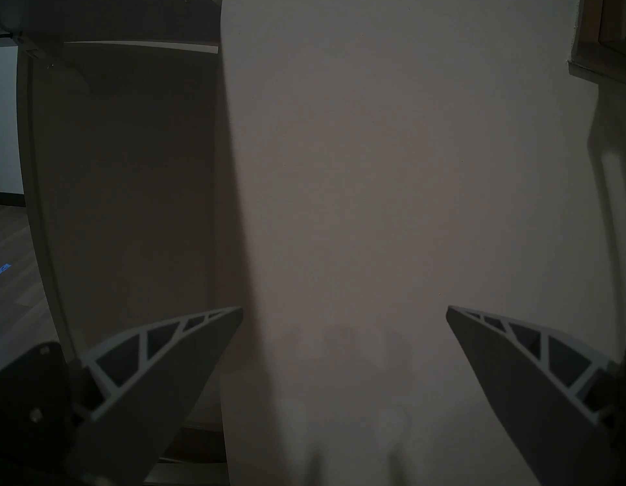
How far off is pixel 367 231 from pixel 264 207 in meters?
0.085

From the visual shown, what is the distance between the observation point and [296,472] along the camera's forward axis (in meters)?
0.324

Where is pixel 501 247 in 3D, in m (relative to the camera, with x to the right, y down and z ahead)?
(0.165, 0.006, 0.258)

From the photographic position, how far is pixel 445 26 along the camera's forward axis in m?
0.205

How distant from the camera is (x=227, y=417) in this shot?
29.9 cm

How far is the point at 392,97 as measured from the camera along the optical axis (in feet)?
0.730

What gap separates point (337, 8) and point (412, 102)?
0.087 meters

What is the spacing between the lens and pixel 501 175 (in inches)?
9.41

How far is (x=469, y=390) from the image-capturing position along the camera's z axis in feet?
0.985

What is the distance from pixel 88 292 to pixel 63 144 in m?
0.218

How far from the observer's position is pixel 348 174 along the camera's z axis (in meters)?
0.240

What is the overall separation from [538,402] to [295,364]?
9.63 inches

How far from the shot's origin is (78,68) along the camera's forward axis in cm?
36.0

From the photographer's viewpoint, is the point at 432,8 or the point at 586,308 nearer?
the point at 432,8

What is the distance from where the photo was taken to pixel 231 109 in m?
0.226

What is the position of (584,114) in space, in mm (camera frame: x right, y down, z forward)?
(235, -111, 222)

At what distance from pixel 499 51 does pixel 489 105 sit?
43 millimetres

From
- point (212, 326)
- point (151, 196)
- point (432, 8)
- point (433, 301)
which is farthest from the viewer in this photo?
point (151, 196)

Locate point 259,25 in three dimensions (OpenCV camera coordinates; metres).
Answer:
(-0.040, -0.154, 0.208)

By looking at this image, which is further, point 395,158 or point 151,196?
point 151,196

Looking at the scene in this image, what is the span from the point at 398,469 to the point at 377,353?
0.533 feet

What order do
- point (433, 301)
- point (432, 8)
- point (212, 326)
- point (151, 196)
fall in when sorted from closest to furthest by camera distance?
point (212, 326) → point (432, 8) → point (433, 301) → point (151, 196)

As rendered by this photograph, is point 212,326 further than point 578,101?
No
